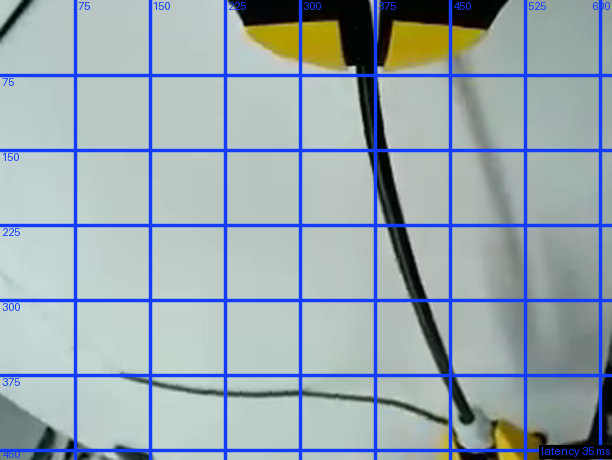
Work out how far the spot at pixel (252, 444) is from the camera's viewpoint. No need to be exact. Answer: roughly 0.64 m
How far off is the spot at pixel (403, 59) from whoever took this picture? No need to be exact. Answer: roughly 0.10 m
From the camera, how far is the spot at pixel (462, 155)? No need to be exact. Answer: roughly 0.22 m
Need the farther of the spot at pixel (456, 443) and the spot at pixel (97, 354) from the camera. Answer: the spot at pixel (97, 354)
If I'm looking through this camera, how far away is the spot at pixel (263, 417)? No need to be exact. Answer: roughly 0.54 m
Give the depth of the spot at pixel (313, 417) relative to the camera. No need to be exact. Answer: roughly 0.51 m
